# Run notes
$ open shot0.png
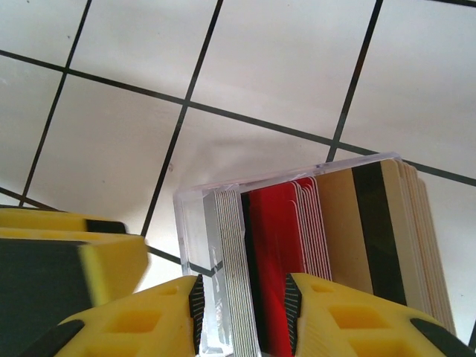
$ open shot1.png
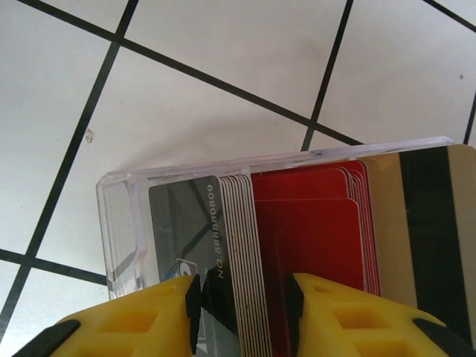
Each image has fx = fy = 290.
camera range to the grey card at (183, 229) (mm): 100
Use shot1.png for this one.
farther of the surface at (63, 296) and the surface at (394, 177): surface at (63, 296)
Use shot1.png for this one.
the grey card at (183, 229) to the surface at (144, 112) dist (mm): 60
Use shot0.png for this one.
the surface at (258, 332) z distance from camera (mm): 134
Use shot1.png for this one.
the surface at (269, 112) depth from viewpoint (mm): 145
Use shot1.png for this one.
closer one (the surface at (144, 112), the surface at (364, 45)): surface at (144, 112)
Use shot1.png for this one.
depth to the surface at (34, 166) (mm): 118
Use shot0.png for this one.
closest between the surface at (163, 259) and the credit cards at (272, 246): credit cards at (272, 246)
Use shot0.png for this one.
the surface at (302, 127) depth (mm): 181
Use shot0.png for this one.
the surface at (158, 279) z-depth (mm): 191
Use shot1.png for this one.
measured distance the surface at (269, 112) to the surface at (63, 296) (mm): 122
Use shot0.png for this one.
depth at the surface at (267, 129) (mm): 185
